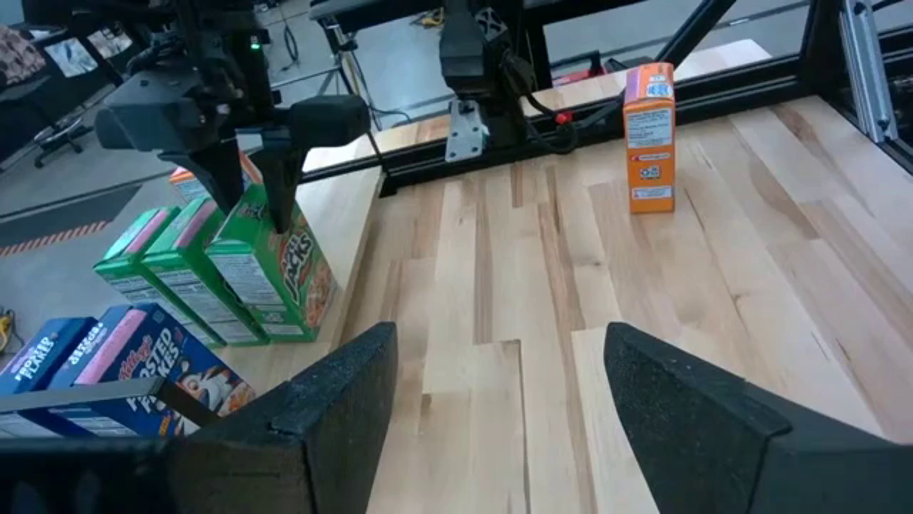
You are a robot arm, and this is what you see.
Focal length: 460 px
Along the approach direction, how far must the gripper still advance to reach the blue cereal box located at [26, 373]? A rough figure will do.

It's 0.15 m.

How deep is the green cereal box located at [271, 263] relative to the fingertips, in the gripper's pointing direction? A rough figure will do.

0.24 m more.

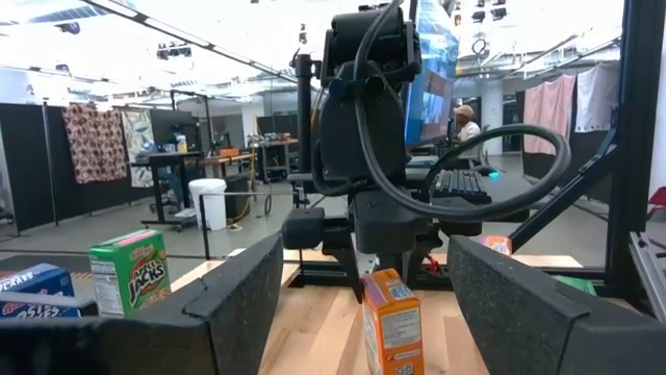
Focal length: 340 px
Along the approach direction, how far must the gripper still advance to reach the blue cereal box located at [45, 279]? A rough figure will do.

It's 0.16 m.

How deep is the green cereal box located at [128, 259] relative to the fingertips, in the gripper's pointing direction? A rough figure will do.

0.24 m more.

